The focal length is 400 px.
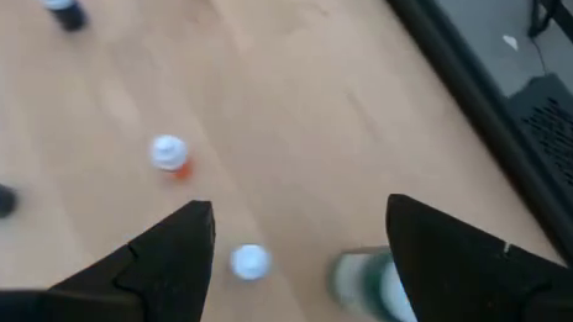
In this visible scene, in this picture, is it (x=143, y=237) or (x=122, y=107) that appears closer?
(x=143, y=237)

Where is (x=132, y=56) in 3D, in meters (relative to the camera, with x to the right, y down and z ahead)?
(-0.099, -0.068, 0.250)

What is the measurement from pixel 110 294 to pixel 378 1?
0.278 metres

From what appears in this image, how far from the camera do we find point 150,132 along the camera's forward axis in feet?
0.788

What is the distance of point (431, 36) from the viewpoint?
0.267 m

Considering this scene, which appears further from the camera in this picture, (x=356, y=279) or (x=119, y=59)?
(x=119, y=59)

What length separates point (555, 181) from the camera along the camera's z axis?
0.251 metres

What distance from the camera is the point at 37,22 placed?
24.7cm

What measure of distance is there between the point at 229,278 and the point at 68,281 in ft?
0.570

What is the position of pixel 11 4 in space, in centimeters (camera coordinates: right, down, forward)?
(-18.0, -10.3, 24.7)

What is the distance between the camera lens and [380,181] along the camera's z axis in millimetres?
252

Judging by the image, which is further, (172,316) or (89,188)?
(89,188)

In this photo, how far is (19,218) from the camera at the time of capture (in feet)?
0.717

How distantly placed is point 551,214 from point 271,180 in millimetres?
172

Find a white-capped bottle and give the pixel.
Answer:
[250,263]

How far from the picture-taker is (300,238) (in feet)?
0.780

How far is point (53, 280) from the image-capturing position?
21.4 cm

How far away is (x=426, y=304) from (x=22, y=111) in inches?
9.67
